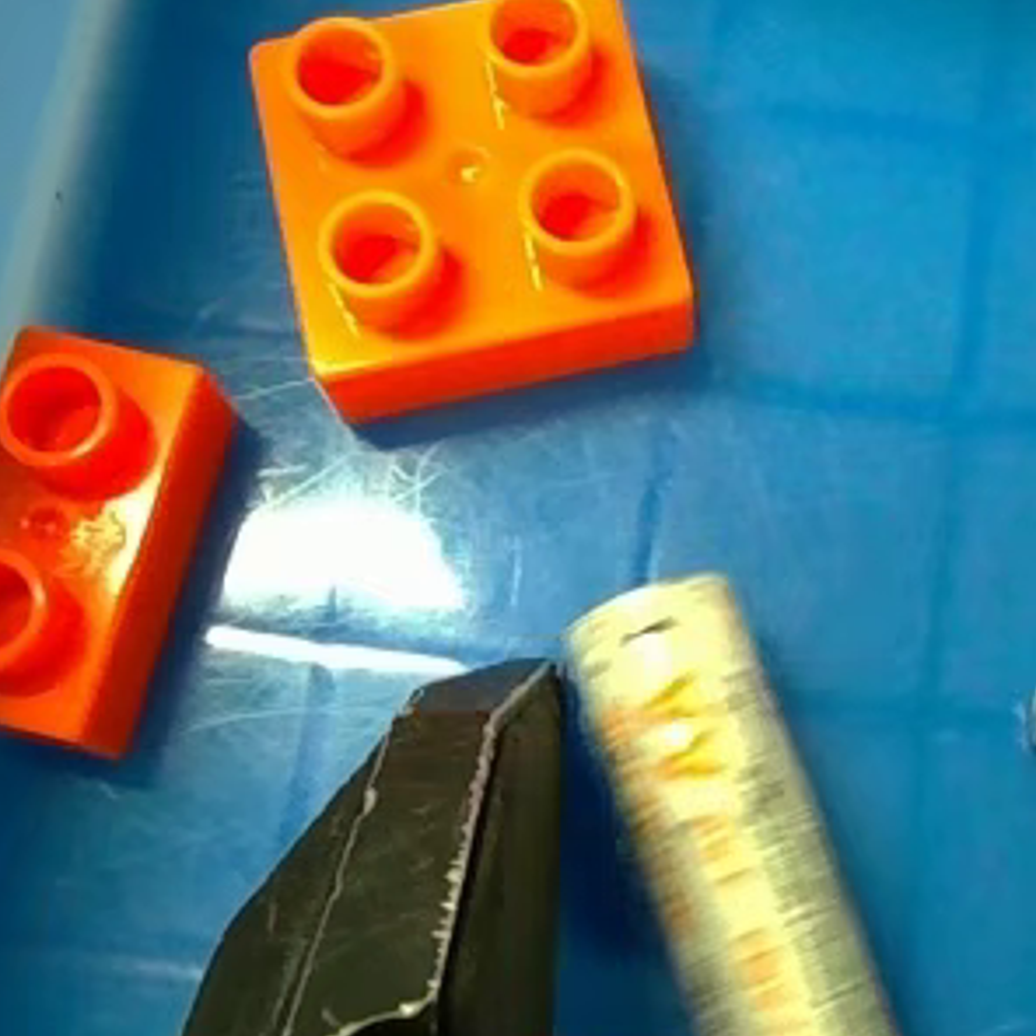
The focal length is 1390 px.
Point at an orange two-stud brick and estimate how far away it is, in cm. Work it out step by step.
Position in the image: (57, 537)
Edges: (7, 728), (133, 350)
Apparent span = sqrt((133 - 7)^2 + (728 - 350)^2) = 398 px
Real span: about 3.0 cm
Distance = focal length * real span / apparent span = 1390 * 3.0 / 398 = 10.5 cm
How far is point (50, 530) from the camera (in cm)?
10.3
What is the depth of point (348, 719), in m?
0.110
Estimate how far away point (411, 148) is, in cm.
11.2
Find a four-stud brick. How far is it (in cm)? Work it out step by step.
Position in the image: (470, 190)
Edges: (430, 9), (515, 388)
Apparent span = sqrt((515 - 430)^2 + (388 - 9)^2) = 388 px
Real span: about 3.2 cm
Distance = focal length * real span / apparent span = 1390 * 3.2 / 388 = 11.5 cm
